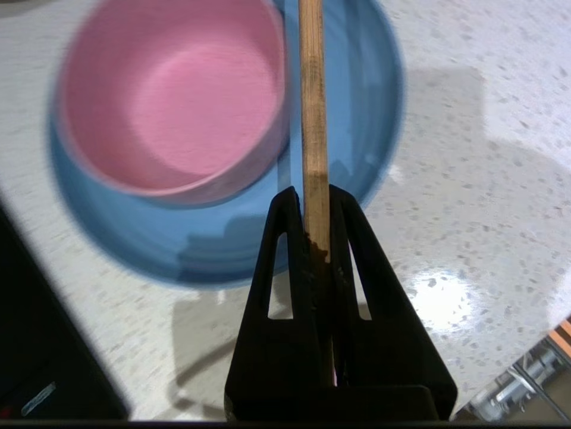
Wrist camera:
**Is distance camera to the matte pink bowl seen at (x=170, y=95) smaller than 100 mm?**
no

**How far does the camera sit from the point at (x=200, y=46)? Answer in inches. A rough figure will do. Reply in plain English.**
The depth of the point at (x=200, y=46) is 9 in.

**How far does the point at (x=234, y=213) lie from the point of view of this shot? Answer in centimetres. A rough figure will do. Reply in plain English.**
From the lens, the point at (x=234, y=213) is about 22 cm away.

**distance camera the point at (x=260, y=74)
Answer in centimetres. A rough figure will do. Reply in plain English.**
The point at (x=260, y=74) sits 22 cm from the camera.

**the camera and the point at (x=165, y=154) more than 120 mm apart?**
yes

